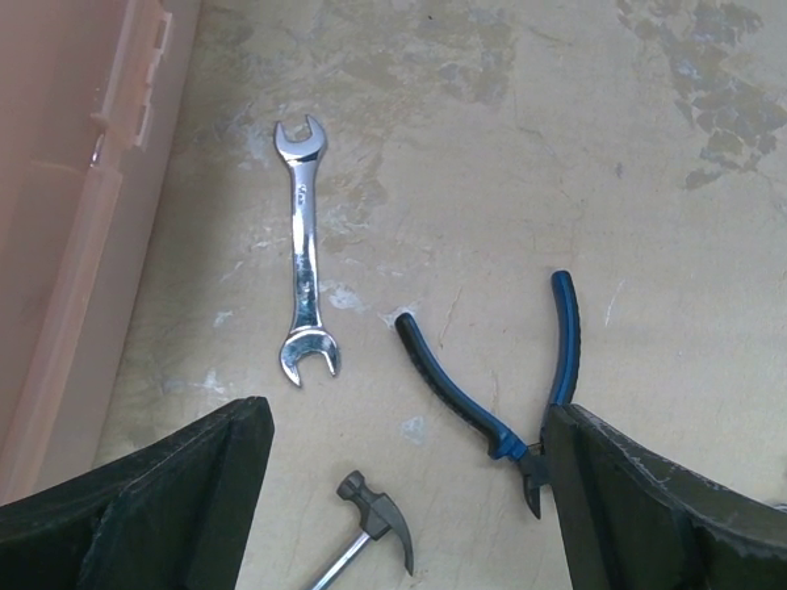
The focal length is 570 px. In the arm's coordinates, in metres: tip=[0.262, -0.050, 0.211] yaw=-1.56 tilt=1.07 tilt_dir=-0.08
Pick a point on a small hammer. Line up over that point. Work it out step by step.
Small hammer: pixel (380, 515)
Where the gripper would land: (368, 433)
Offset right in the image: about 0.007 m
Offset up in the image: about -0.045 m
Image right, in the arm's axes = (cos(yaw), sin(yaw)) = (cos(-1.56), sin(-1.56)) = (0.011, -1.000)
Image up, in the arm's axes = (-sin(yaw), cos(yaw)) = (1.000, 0.011)
Move = offset right * image right + offset up * image up = 0.007 * (0.011, -1.000) + (-0.045) * (1.000, 0.011) = (-0.045, -0.007) m
Target = tip + move = (0.262, -0.050) + (-0.045, -0.007) = (0.217, -0.057) m
Length of the move = sqrt((-0.045)^2 + (-0.007)^2) = 0.046 m
Already lined up (within 0.02 m)? 0.046 >= 0.02, so no
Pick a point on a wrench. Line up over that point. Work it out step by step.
Wrench: pixel (310, 340)
Where the gripper would land: (368, 433)
Offset right in the image: about -0.037 m
Offset up in the image: about 0.055 m
Image right, in the arm's axes = (cos(yaw), sin(yaw)) = (cos(-1.56), sin(-1.56)) = (0.011, -1.000)
Image up, in the arm's axes = (-sin(yaw), cos(yaw)) = (1.000, 0.011)
Move = offset right * image right + offset up * image up = -0.037 * (0.011, -1.000) + 0.055 * (1.000, 0.011) = (0.055, 0.038) m
Target = tip + move = (0.262, -0.050) + (0.055, 0.038) = (0.317, -0.012) m
Length of the move = sqrt(0.055^2 + 0.038^2) = 0.067 m
Already lined up (within 0.02 m)? 0.067 >= 0.02, so no
